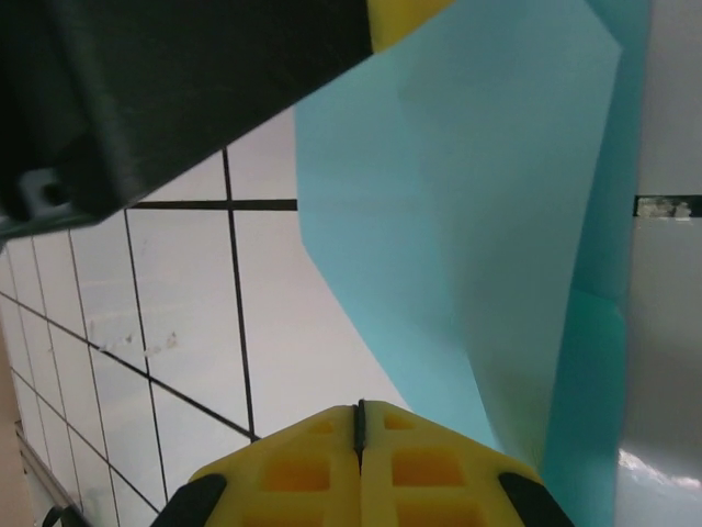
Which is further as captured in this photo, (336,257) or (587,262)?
(336,257)

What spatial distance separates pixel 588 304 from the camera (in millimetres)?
91

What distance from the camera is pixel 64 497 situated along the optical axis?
18.29 inches

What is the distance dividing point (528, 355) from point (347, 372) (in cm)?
6.1

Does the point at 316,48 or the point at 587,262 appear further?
the point at 587,262

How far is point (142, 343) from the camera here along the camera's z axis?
0.250 metres

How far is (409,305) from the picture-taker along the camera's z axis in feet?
0.399

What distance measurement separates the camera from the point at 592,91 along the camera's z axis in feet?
0.274

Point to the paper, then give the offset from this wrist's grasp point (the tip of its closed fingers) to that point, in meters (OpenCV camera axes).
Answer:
(483, 220), offset (0.030, -0.046, 0.010)

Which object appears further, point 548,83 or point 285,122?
point 285,122

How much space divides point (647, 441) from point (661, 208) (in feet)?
0.156

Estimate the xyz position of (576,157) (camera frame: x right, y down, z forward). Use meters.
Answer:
(0.046, -0.023, 0.088)

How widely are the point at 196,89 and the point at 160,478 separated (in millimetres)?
287

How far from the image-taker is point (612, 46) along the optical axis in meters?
0.080

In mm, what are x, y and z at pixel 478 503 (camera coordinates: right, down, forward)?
(17, 31, 56)

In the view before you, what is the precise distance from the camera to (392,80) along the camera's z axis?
113 mm

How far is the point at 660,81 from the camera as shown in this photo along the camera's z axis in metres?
0.077

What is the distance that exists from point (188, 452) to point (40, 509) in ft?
1.668
